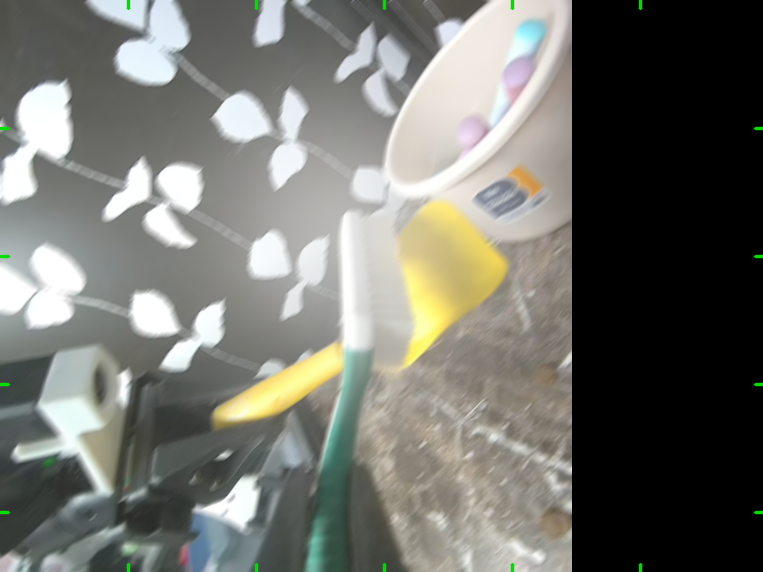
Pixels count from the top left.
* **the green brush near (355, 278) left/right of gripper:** right
